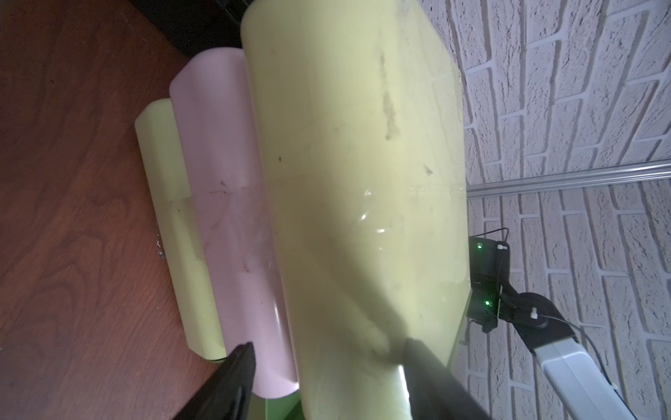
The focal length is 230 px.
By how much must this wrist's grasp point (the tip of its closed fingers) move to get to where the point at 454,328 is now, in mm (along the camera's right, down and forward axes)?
(92, 31, 80)

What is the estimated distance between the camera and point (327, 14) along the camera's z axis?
7.3 cm

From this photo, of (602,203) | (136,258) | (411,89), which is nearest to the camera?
(411,89)

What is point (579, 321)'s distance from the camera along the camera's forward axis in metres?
0.550

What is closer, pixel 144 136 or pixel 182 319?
pixel 144 136

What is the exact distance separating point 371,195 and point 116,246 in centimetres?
22.7

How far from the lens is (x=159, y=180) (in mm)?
182

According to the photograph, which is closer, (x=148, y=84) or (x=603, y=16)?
(x=148, y=84)

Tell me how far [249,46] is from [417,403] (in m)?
0.133

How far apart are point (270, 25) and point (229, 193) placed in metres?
0.077

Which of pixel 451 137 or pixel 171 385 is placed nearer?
pixel 451 137

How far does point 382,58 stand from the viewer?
0.079m

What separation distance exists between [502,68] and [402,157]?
0.510 metres

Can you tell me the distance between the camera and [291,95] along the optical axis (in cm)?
7.9

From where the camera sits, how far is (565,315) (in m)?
0.567

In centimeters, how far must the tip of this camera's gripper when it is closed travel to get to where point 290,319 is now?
2.4

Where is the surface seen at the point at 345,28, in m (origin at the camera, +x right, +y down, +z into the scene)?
(0.004, -0.055, 0.074)

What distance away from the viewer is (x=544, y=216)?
657 mm

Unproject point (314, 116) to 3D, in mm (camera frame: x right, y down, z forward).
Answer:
(-6, -30, 77)

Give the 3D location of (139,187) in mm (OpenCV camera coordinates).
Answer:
(-173, -21, 211)

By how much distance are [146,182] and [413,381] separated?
25.2cm

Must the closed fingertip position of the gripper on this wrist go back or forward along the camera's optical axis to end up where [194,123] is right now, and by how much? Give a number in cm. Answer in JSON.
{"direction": "forward", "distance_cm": 3.5}

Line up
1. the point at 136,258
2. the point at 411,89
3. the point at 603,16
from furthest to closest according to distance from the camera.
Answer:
the point at 603,16, the point at 136,258, the point at 411,89

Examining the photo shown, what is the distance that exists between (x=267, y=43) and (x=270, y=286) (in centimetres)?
10.7

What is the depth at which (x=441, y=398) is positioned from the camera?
0.210 feet

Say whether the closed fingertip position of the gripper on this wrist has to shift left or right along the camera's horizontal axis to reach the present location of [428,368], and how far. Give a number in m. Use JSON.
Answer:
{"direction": "right", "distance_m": 0.031}

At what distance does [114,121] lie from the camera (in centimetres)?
20.0
